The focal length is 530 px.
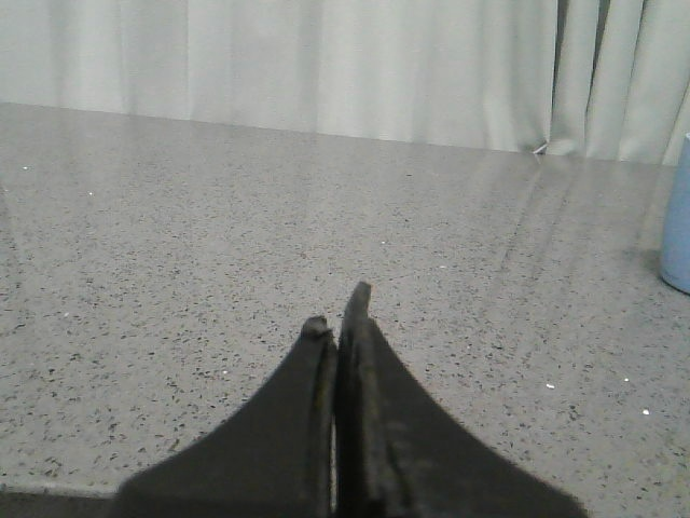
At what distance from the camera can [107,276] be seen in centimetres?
32.7

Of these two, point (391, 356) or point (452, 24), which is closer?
point (391, 356)

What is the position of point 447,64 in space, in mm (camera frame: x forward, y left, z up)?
(741, -142, 238)

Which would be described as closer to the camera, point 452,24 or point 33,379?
point 33,379

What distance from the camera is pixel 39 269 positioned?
1.074 ft

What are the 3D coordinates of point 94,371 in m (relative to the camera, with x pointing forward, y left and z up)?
(0.244, 0.115, -0.063)

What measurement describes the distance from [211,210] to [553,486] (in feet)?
1.085

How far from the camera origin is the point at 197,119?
76.9 cm

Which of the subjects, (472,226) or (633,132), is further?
(633,132)

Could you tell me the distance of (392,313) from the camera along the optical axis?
1.040 ft

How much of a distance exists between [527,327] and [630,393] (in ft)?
0.213

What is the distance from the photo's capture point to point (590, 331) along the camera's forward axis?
31.9cm

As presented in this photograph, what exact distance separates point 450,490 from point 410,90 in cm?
73.8

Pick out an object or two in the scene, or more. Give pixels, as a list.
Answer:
- blue cup (678, 221)

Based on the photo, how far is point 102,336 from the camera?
270mm

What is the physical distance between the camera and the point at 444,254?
409 millimetres

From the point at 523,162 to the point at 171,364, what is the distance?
23.69 inches

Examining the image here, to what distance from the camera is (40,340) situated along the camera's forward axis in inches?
10.30
